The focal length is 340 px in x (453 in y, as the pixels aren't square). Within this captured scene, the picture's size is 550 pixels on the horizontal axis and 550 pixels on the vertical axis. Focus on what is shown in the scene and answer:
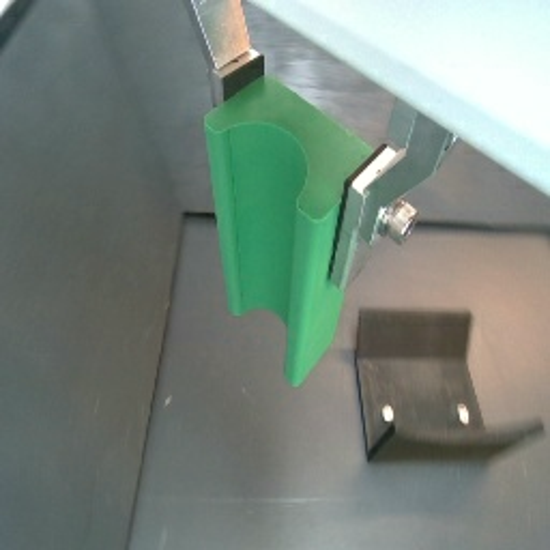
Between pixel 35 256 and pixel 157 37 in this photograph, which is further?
pixel 157 37

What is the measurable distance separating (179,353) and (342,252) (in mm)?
267

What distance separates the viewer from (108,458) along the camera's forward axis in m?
0.277

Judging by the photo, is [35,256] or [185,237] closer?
[35,256]

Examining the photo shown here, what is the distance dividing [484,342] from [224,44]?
0.374 metres

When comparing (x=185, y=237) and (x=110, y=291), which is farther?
(x=185, y=237)

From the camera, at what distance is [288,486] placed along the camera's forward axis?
303 millimetres

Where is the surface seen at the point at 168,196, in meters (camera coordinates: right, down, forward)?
(-0.124, -0.075, 0.417)

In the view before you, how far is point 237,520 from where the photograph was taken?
0.948ft

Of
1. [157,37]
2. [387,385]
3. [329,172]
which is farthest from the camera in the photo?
[157,37]

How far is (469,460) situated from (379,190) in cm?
30.0

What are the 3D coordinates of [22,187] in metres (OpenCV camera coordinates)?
(-0.207, -0.056, 0.280)

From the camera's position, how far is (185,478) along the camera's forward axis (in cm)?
30.3

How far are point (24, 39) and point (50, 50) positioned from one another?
23mm

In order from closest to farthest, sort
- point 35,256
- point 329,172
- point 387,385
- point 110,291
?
point 329,172
point 35,256
point 110,291
point 387,385

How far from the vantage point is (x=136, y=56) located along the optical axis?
406mm

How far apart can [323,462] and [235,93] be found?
26.1cm

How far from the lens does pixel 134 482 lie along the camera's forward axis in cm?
28.9

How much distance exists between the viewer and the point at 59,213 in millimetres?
298

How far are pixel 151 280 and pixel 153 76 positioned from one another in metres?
0.193

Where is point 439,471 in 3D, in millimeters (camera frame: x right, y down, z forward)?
(160, 137, 313)

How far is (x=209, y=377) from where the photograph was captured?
1.133 ft

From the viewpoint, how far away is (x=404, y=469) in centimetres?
31.3
